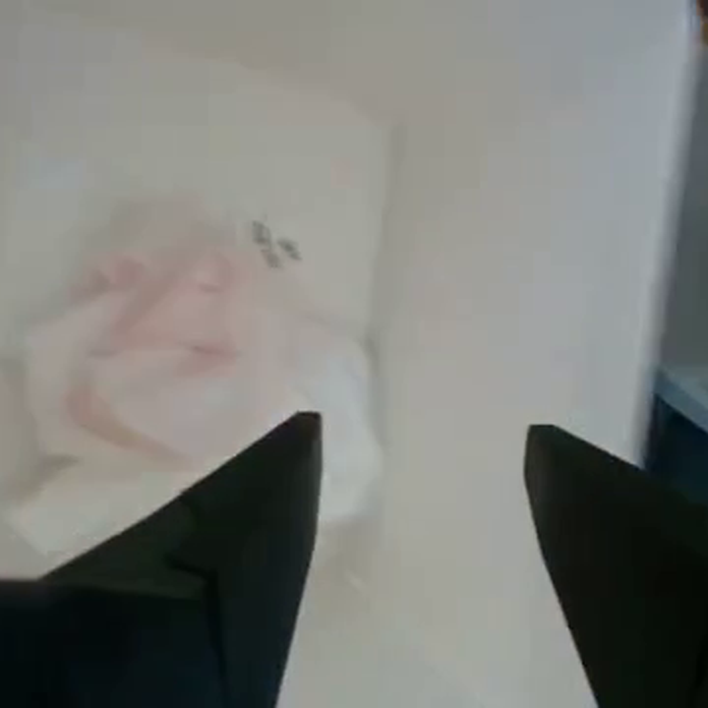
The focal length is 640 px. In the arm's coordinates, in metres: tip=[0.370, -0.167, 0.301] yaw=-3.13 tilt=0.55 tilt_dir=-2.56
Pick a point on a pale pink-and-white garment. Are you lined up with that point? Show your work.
Pale pink-and-white garment: at (195, 374)
Where the gripper would land: (155, 361)
Error right in the picture ≈ 0.020 m
Error up in the picture ≈ -0.007 m
Picture right, in the arm's axes = (cos(yaw), sin(yaw)) = (cos(-3.13), sin(-3.13)) = (-1.000, -0.012)
Picture up, in the arm's axes = (-sin(yaw), cos(yaw)) = (0.012, -1.000)
Move = error right * picture right + error up * picture up = 0.020 * (-1.000, -0.012) + (-0.007) * (0.012, -1.000) = (-0.020, 0.007) m
Goal = tip + move = (0.370, -0.167) + (-0.020, 0.007) = (0.350, -0.160) m
Length of the move = sqrt((-0.020)^2 + 0.007^2) = 0.021 m
Lined up (within 0.02 m)? 0.021 >= 0.02, so no
